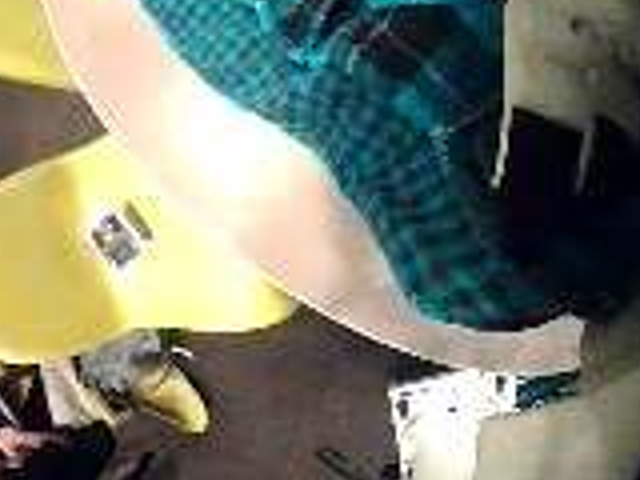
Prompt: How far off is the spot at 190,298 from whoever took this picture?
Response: approximately 62.1 cm

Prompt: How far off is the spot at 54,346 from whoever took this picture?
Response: approximately 47.0 cm

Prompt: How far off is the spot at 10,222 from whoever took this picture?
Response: approximately 39.7 cm

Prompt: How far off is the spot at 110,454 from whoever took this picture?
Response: approximately 79.5 cm

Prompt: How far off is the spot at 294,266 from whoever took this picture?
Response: approximately 22.3 cm

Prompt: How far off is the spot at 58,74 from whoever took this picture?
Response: approximately 26.4 cm

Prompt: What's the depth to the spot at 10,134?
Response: approximately 102.6 cm

